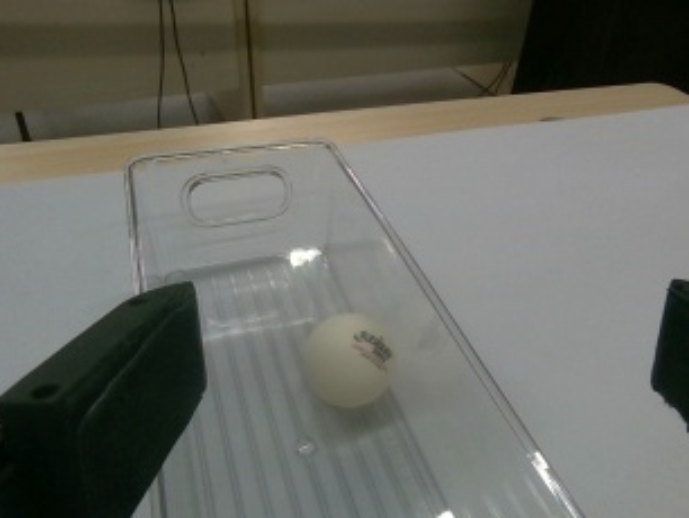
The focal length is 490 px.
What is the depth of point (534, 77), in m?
1.44
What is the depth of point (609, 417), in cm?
23.6
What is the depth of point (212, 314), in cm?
25.8
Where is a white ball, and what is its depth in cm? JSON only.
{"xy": [347, 361], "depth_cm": 19.9}
